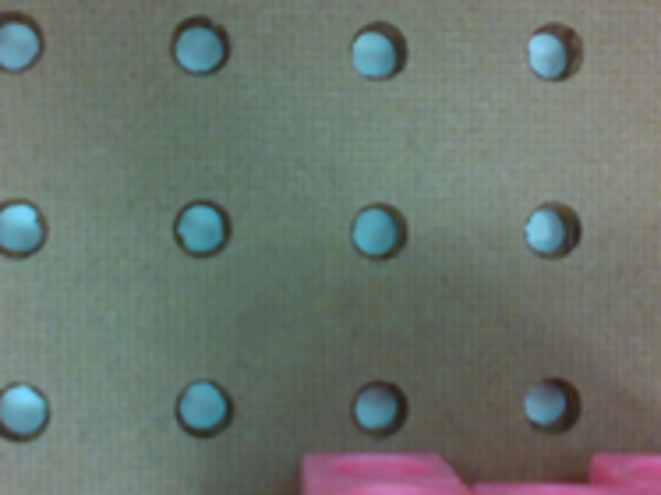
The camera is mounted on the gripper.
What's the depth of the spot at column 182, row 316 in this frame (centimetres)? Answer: About 15.1 centimetres
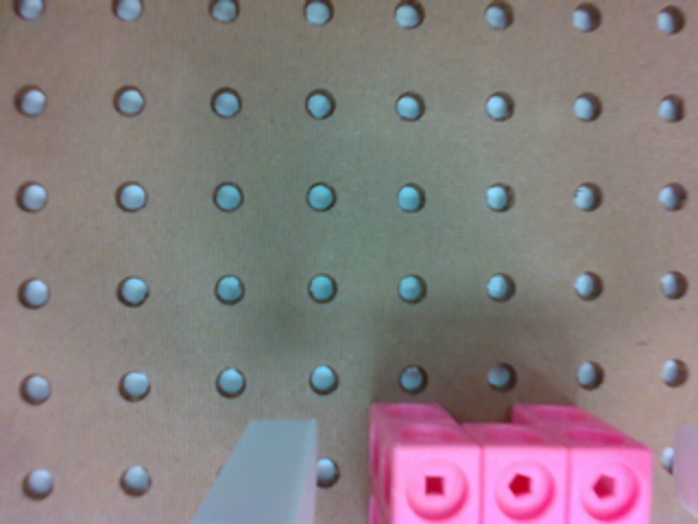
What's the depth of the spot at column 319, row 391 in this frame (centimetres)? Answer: About 18.6 centimetres
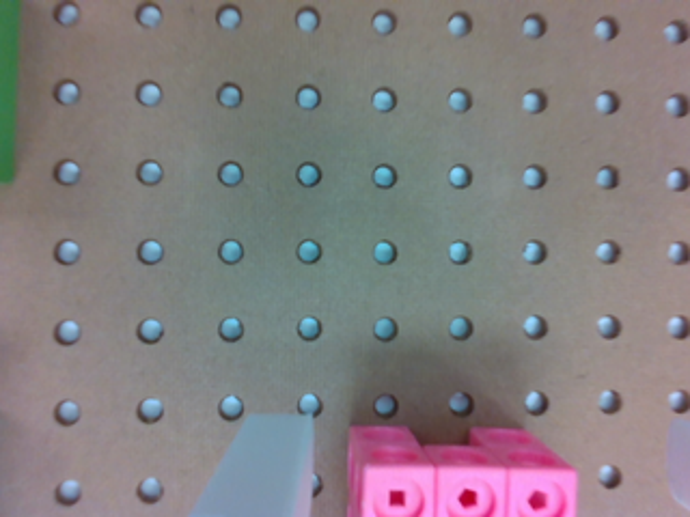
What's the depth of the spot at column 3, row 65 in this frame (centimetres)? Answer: About 19.8 centimetres
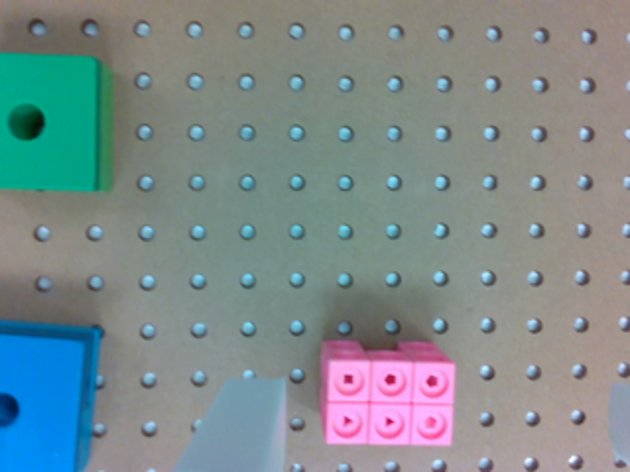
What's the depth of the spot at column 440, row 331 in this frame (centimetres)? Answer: About 32.3 centimetres
